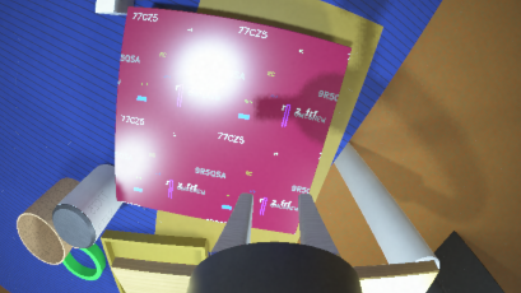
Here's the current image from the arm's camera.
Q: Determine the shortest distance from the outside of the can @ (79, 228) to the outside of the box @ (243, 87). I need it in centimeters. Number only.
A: 1
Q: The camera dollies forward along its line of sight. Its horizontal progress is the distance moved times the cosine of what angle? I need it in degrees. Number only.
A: 70
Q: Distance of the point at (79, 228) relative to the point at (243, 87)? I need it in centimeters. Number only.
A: 25
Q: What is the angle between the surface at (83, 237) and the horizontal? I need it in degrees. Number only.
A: 1
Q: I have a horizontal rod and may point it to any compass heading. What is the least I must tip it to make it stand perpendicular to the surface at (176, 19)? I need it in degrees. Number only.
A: 90
